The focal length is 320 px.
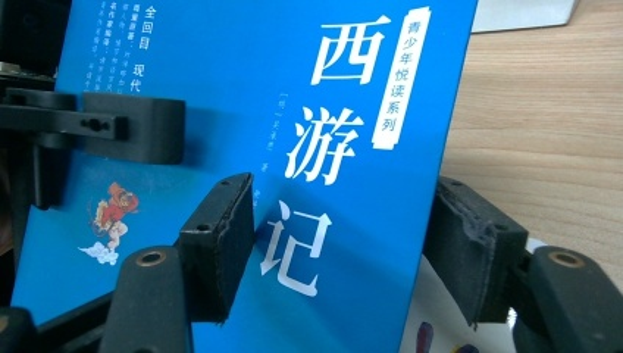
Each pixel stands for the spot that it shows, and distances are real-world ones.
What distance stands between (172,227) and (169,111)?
46 millimetres

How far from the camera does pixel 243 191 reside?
0.090 meters

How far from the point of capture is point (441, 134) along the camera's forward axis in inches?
3.09

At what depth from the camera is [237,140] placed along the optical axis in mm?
115

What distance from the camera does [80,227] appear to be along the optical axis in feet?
0.533

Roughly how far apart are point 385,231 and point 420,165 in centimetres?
1.9

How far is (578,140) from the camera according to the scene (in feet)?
0.452

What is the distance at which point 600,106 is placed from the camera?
0.465 ft

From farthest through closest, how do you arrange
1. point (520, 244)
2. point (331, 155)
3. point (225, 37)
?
point (225, 37) → point (331, 155) → point (520, 244)

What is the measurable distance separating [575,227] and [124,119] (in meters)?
0.180

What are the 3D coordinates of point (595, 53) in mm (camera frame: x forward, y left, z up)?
(158, -143, 62)

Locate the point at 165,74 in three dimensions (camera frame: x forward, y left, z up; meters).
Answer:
(0.139, 0.063, 0.045)

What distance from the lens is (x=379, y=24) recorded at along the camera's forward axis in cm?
8.7

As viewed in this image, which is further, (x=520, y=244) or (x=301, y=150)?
(x=301, y=150)

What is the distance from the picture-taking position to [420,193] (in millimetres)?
81

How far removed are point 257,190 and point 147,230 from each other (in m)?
0.062

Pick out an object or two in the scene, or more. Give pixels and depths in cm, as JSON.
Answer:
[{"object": "book", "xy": [241, 88], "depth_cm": 11.4}]

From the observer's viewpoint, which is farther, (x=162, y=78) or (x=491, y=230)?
(x=162, y=78)
